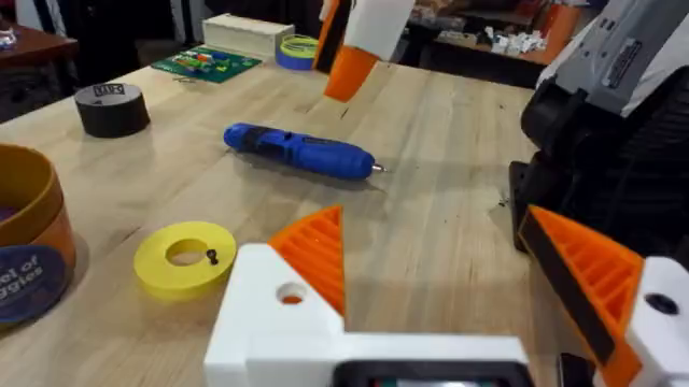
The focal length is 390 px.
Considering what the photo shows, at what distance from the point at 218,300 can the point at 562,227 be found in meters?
0.27

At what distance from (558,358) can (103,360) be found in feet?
1.16

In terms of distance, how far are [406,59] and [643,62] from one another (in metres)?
1.83

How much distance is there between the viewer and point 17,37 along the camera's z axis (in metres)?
1.18

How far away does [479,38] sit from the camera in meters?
1.84

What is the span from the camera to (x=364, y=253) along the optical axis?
1.331 ft

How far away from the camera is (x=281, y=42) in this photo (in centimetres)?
90.2

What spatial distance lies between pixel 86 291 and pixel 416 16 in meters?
1.96

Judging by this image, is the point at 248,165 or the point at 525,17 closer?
the point at 248,165

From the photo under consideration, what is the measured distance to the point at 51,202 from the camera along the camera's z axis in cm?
28.7

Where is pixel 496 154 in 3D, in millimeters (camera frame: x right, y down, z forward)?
(242, -67, 611)

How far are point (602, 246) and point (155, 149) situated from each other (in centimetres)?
52.2

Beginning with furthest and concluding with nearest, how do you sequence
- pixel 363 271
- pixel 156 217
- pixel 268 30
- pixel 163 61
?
pixel 268 30 > pixel 163 61 > pixel 156 217 > pixel 363 271

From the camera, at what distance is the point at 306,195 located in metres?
0.48

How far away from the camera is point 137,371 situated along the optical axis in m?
0.28

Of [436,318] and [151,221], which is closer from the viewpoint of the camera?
[436,318]

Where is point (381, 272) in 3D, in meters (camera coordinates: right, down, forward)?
(0.039, 0.074, 0.385)

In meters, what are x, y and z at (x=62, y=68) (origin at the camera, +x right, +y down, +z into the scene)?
(-1.376, -0.639, 1.936)

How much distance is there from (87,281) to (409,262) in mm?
298

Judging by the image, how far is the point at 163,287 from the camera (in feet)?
1.08

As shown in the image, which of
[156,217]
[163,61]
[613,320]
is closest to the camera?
[613,320]

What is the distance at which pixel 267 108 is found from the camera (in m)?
0.68

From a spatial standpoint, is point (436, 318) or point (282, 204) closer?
point (436, 318)
